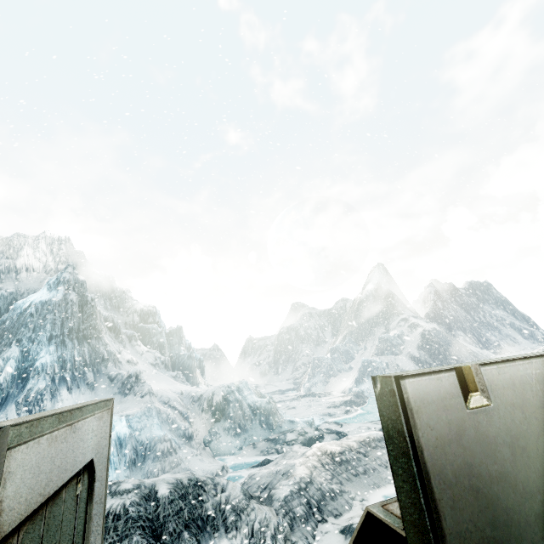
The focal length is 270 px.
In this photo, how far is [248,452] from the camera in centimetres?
2169

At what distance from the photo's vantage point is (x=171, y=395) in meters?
25.7

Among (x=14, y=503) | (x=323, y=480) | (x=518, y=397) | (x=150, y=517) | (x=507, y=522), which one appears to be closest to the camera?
(x=14, y=503)

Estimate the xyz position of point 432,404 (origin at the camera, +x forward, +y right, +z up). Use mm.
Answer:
(1052, 620, -511)

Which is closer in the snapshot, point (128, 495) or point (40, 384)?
point (128, 495)

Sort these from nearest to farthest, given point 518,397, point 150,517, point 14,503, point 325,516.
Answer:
1. point 14,503
2. point 518,397
3. point 150,517
4. point 325,516

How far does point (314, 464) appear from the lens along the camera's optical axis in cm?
1459

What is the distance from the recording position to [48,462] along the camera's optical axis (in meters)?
1.13

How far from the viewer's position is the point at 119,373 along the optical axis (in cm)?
2630

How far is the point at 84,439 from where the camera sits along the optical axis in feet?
5.08

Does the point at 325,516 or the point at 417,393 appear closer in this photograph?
the point at 417,393

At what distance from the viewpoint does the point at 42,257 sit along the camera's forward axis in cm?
3725

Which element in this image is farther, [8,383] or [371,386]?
[371,386]

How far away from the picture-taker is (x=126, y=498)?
954 cm

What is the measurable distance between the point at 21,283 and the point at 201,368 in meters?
26.9

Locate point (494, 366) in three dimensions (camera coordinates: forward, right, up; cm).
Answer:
(121, 99, -42)

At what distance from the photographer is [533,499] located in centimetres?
104

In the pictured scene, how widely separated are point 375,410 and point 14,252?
5041 cm

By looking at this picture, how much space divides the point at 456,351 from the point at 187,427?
5240 cm

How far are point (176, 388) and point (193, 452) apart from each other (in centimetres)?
1109

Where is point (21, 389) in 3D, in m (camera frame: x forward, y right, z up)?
(21.05, -19.37, -9.11)

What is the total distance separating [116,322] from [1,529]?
134 feet

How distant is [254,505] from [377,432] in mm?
16959
